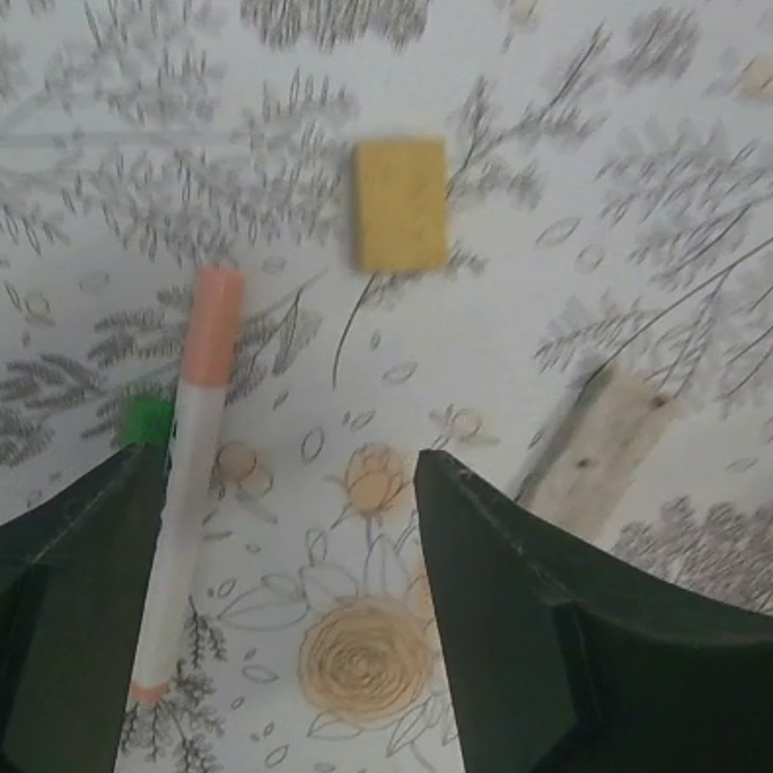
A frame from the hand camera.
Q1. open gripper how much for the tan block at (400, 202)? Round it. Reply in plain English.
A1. Around 2 cm across.

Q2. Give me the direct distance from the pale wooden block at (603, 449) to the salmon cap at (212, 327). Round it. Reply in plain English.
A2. roughly 11 cm

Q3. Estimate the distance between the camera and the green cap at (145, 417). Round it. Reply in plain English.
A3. The depth is 21 cm.

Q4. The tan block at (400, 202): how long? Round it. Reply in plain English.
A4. I'd put the tan block at (400, 202) at 3 cm.

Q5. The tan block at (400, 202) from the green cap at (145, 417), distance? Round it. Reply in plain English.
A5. Looks like 9 cm.

